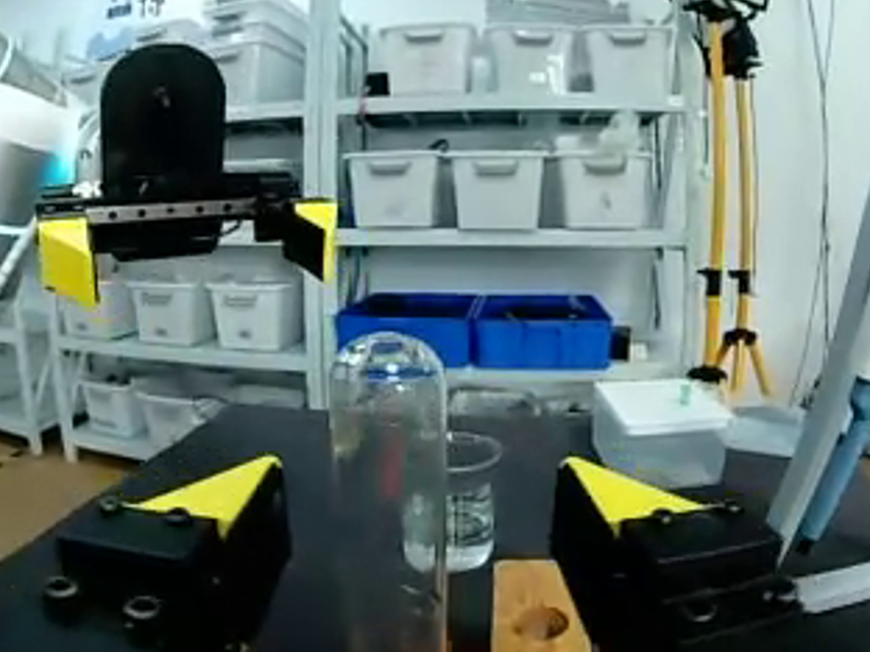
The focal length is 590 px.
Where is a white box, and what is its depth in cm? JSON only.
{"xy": [497, 182], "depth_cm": 169.6}
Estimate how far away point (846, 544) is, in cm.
30.5
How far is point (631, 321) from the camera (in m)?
2.252
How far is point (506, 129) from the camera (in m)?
2.128
